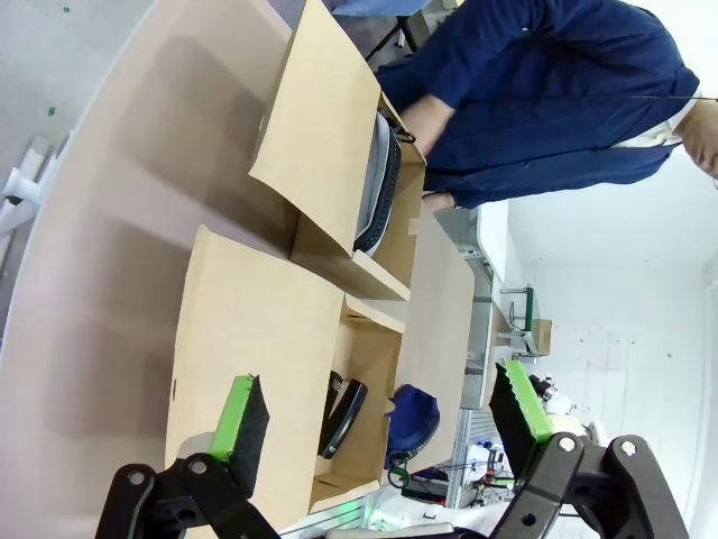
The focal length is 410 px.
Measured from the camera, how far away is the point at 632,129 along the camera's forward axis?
63.2 cm

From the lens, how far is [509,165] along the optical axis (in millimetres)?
795

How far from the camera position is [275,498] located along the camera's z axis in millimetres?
324

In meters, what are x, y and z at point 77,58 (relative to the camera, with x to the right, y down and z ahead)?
(-0.862, -0.664, 0.907)

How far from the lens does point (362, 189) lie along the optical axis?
18.62 inches

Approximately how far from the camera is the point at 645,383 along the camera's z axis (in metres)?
2.811

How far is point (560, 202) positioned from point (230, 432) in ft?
10.898

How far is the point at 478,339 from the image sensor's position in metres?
2.598

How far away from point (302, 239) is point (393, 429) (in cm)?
38.7

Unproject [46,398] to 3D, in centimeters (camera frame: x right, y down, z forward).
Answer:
(-23.0, 9.0, 22.7)

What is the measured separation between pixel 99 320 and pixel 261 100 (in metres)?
0.298

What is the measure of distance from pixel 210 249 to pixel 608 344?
3.696 meters

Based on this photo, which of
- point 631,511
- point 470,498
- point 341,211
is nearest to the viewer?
point 631,511

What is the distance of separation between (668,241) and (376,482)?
11.785ft

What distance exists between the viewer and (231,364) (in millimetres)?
290

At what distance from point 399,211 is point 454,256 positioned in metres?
0.474

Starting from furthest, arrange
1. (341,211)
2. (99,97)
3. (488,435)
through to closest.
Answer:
(488,435)
(341,211)
(99,97)

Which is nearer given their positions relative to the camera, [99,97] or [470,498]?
[99,97]

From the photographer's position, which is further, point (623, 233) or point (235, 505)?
point (623, 233)

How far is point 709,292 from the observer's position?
271.9 centimetres

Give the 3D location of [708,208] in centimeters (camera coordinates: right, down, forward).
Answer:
(280.6, -53.9, 236.7)

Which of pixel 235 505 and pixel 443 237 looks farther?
pixel 443 237

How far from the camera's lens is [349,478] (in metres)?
0.528
